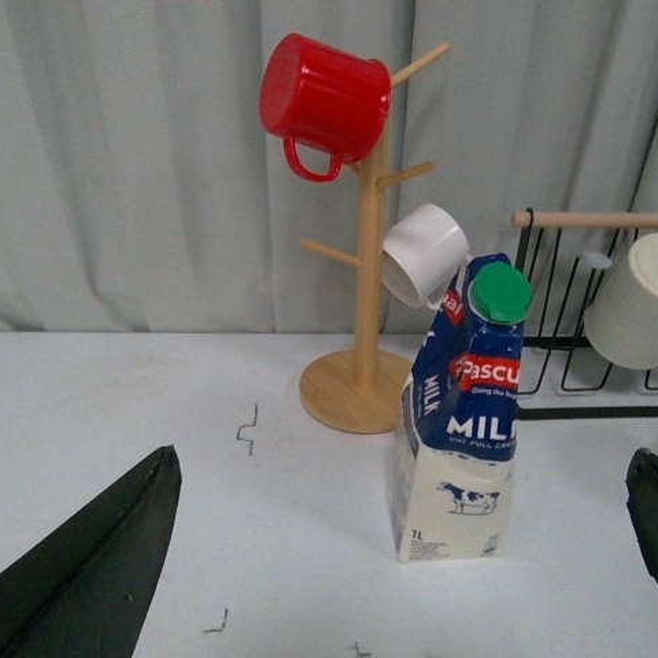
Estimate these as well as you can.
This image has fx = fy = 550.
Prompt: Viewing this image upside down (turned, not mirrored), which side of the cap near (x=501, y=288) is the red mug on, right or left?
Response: right

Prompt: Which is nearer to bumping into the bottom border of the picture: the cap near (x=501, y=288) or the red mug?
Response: the cap

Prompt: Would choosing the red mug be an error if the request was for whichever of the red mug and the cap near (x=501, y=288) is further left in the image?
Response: no

